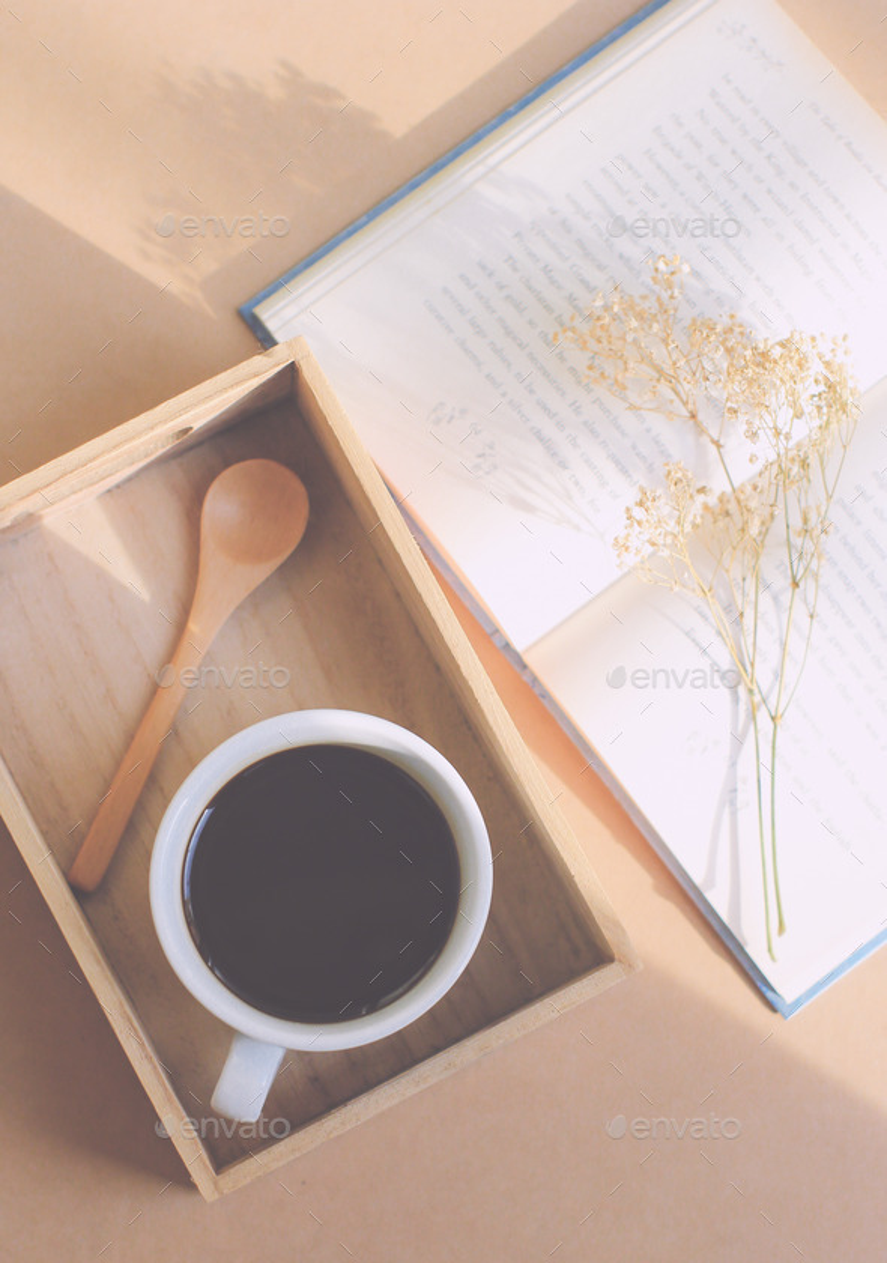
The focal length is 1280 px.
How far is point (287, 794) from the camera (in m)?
0.32
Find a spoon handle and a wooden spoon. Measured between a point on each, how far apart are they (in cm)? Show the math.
Spoon handle: at (137, 766), depth ≈ 34.9 cm
Wooden spoon: at (224, 581), depth ≈ 35.8 cm
Difference across the image ≈ 5.5 cm
Depth difference = 35.8 - 34.9 = 0.9 cm
Distance = √(difference across the image² + depth difference²) = √(5.5² + 0.9²) = 5.6 cm
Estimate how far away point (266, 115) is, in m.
0.41
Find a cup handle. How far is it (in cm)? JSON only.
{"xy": [245, 1078], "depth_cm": 29.6}
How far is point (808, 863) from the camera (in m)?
0.41
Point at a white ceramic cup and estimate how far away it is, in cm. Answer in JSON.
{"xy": [232, 1008], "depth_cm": 29.8}
